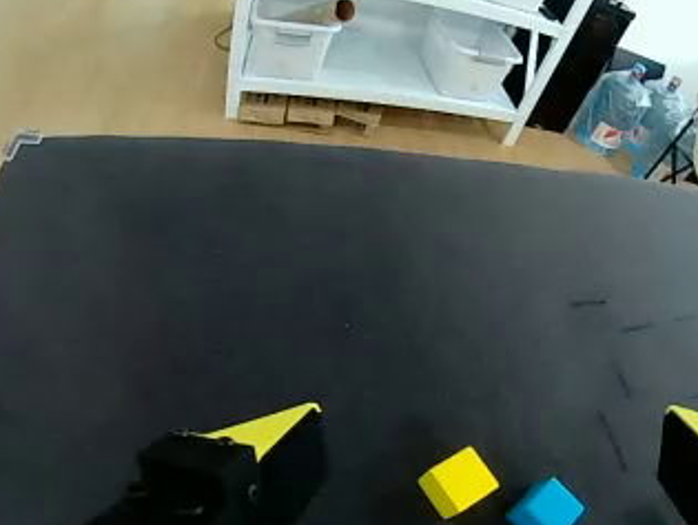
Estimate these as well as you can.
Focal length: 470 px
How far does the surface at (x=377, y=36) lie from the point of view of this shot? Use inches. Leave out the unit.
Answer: 70.2
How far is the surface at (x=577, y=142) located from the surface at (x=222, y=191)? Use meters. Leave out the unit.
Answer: 2.008
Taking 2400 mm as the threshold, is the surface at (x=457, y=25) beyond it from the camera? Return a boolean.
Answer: false
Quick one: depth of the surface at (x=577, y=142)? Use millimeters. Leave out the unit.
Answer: 1938
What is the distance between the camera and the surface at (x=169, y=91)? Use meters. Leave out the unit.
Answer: 1.606
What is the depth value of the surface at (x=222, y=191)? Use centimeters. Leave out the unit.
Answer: 37.5
